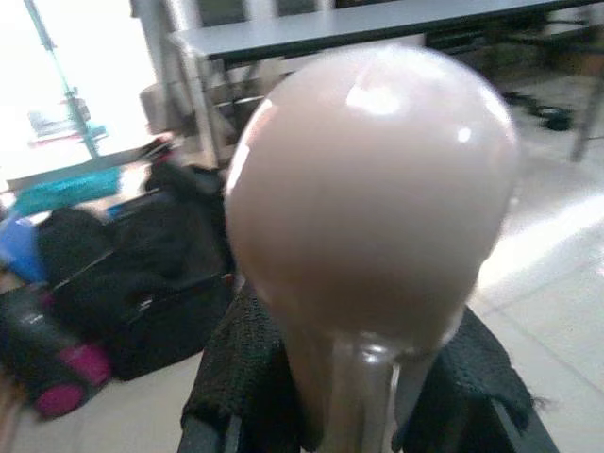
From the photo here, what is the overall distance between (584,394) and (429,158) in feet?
3.258

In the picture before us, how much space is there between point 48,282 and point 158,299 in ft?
0.788

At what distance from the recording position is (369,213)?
1.95 inches

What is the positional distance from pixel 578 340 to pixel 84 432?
112.8 cm

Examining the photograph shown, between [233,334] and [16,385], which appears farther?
[16,385]

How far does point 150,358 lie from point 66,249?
0.314 metres

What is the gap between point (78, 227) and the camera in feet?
2.954

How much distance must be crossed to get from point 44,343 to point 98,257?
0.205 metres

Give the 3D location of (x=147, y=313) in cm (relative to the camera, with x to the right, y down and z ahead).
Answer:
(-34.9, 19.1, 84.7)

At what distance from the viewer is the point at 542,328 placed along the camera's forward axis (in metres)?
0.923

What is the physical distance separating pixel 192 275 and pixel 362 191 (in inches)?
35.49

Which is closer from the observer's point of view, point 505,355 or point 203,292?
point 505,355

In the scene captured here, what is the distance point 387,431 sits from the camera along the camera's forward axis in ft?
0.198

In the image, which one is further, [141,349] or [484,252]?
[141,349]

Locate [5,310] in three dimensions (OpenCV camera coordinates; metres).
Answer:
(-0.627, 0.174, 0.800)

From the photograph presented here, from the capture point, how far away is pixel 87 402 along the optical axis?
894 millimetres

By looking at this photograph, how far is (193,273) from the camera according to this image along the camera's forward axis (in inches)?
35.56

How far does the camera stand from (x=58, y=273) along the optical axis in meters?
0.835

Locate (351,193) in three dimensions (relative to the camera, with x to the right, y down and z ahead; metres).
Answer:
(0.006, -0.004, 0.049)

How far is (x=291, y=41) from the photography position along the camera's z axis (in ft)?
3.081

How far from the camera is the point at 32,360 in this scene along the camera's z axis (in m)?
0.809
